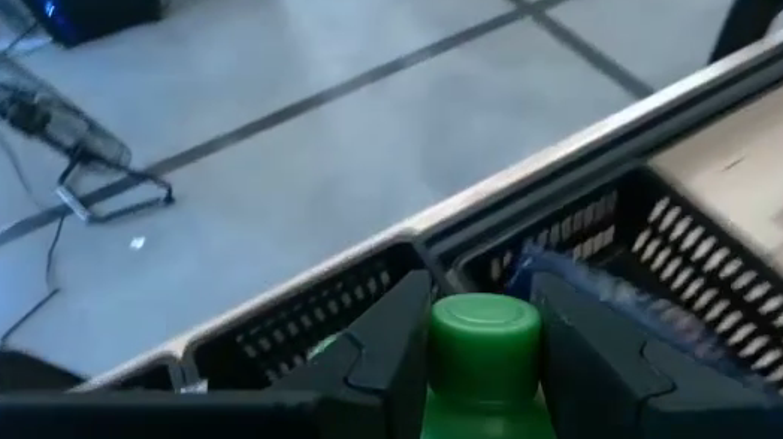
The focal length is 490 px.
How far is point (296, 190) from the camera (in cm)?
144.0
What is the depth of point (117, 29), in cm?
214.8
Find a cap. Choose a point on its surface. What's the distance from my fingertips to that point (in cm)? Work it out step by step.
Where the fingertips would meet: at (480, 304), depth ≈ 11.0 cm
Cap: at (483, 326), depth ≈ 8.5 cm
Forward = object depth - fingertip depth = 8.5 - 11.0 = -2.5 cm
Right of the fingertips ≈ -0.2 cm
Down from the fingertips ≈ 0.0 cm
Total distance = √(forward² + right² + down²) = √((-2.5)² + (-0.2)² + 0.0²) = 2.5 cm
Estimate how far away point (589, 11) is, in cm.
185.5
